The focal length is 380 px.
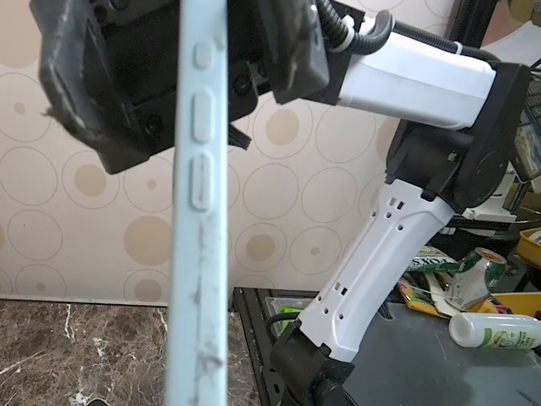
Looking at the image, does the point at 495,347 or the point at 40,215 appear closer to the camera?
the point at 40,215

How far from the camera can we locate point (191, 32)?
0.278ft

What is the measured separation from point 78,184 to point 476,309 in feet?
2.683

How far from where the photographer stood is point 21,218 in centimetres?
64.0

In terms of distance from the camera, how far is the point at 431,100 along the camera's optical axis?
37.3cm

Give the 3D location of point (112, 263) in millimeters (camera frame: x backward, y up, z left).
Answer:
(-714, -113, 318)

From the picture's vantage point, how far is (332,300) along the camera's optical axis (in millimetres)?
454

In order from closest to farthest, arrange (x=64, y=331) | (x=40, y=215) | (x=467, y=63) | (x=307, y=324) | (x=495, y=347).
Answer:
1. (x=467, y=63)
2. (x=307, y=324)
3. (x=64, y=331)
4. (x=40, y=215)
5. (x=495, y=347)

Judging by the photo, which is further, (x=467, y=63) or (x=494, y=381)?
(x=494, y=381)

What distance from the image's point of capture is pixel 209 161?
74mm

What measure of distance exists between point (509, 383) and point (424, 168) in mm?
478

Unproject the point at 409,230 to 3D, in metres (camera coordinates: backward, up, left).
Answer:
(-0.437, -0.030, -0.137)

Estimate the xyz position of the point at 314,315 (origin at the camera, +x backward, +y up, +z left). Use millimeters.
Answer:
(-462, -126, -47)

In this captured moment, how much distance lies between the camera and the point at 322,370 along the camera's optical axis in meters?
0.437

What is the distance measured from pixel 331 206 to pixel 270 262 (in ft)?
0.509

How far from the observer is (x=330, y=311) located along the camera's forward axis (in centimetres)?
45.1

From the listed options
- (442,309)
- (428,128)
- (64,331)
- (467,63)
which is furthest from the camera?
(442,309)

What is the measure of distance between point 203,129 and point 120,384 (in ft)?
1.809

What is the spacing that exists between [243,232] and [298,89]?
2.131ft

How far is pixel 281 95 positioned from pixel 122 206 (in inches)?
24.54

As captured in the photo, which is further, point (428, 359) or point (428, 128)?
point (428, 359)

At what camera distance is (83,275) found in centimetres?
70.7

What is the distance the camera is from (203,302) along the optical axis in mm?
65
